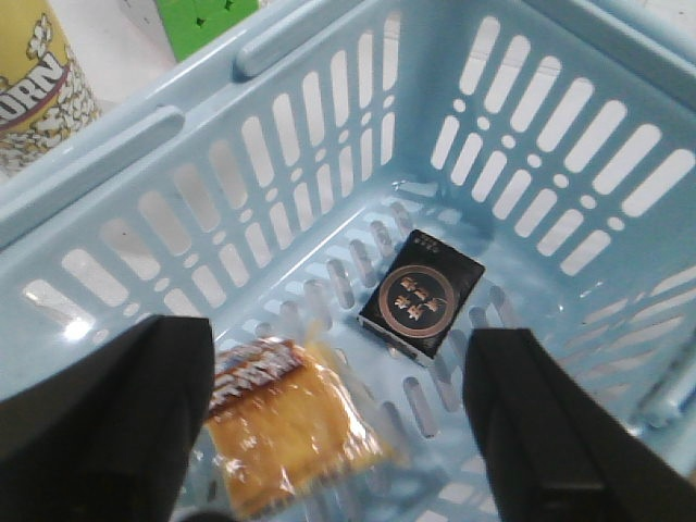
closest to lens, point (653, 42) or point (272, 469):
point (653, 42)
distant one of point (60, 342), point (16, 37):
point (16, 37)
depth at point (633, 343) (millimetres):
230
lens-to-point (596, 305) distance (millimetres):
332
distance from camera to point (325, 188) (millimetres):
345
